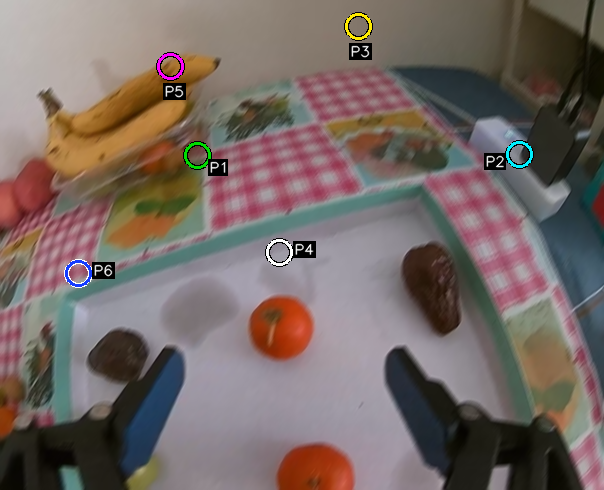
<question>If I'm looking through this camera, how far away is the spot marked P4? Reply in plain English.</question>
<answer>It's 8.3 in away.</answer>
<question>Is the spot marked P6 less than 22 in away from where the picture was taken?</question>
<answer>yes</answer>
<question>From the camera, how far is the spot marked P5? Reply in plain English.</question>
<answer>About 9.4 in.</answer>
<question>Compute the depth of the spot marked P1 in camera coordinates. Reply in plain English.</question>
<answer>11.5 in from the camera.</answer>
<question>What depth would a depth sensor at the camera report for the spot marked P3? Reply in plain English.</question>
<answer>Roughly 13.1 in from the viewpoint.</answer>
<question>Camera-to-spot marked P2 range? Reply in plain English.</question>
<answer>Depth: 8.6 in.</answer>
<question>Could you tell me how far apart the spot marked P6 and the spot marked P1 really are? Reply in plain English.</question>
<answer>Straight line: 6.9 in.</answer>
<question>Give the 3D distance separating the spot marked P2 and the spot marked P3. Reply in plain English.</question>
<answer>It comes to 10.9 in.</answer>
